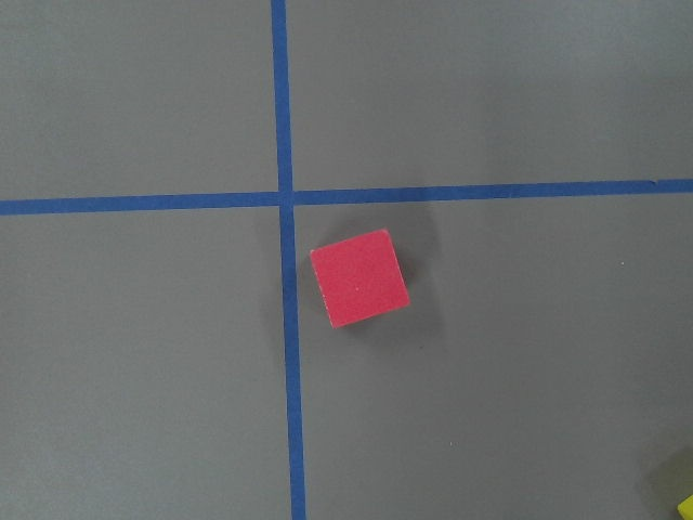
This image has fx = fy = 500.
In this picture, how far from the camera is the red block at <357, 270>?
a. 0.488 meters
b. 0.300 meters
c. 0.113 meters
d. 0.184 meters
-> b
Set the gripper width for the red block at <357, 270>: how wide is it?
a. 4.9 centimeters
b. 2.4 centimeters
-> a
